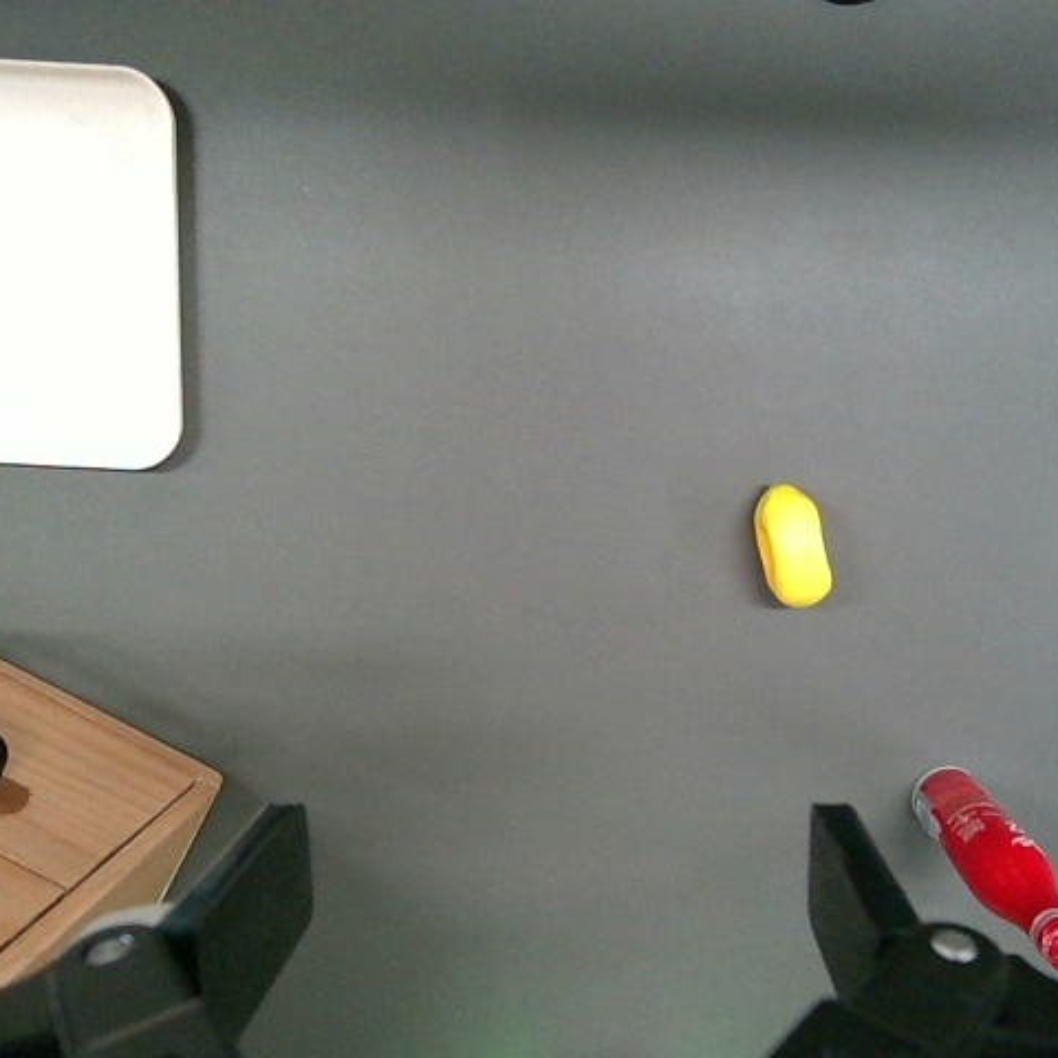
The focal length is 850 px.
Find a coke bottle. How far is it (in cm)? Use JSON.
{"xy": [997, 865], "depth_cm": 51.8}
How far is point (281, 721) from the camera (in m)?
0.626
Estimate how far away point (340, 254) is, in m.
0.577
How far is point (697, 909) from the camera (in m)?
0.656
